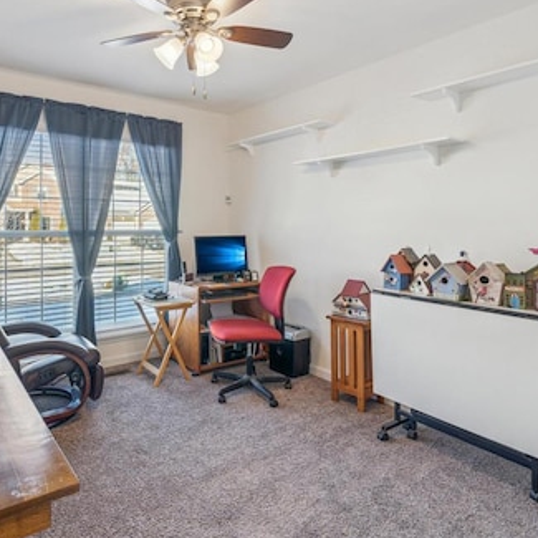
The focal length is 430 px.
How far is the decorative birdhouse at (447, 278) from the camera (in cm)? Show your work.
Edges: (428, 282), (468, 281)
Real size ≈ 24.0 cm
Apparent size = sqrt((468 - 428)^2 + (282 - 281)^2) = 40 px
Distance = focal length * real size / apparent size = 430 * 24.0 / 40 = 258.0 cm
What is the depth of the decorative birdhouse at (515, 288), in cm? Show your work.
Edges: (515, 272), (513, 309)
Real size ≈ 19.4 cm
Apparent size = sqrt((515 - 513)^2 + (309 - 272)^2) = 37 px
Distance = focal length * real size / apparent size = 430 * 19.4 / 37 = 225.5 cm
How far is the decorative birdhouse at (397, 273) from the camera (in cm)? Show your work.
Edges: (400, 250), (400, 291)
Real size ≈ 27.2 cm
Apparent size = 291 - 250 = 41 px
Distance = focal length * real size / apparent size = 430 * 27.2 / 41 = 285.3 cm
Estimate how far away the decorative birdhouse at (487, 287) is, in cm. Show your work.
Edges: (487, 261), (487, 306)
Real size ≈ 25.0 cm
Apparent size = 306 - 261 = 45 px
Distance = focal length * real size / apparent size = 430 * 25.0 / 45 = 238.9 cm
